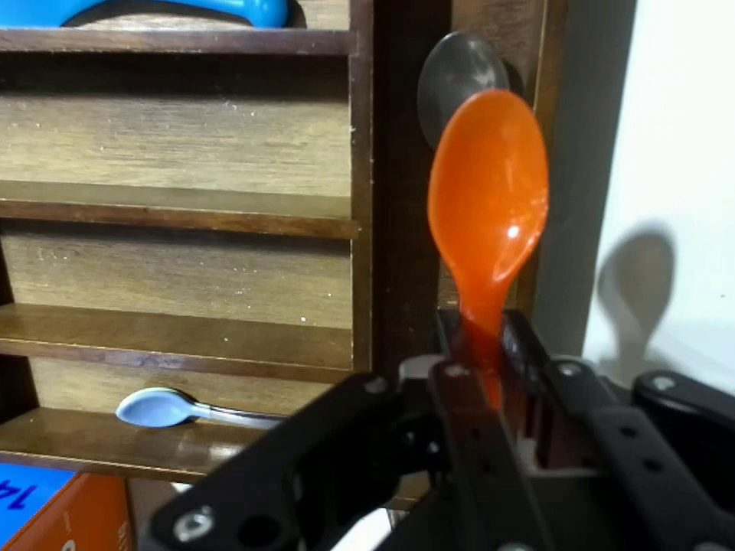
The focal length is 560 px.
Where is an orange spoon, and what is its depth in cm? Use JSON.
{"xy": [489, 177], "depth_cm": 15.6}
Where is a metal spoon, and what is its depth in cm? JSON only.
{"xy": [462, 71], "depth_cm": 23.1}
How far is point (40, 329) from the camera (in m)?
0.292
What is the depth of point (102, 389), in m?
0.335
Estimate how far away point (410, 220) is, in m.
0.275
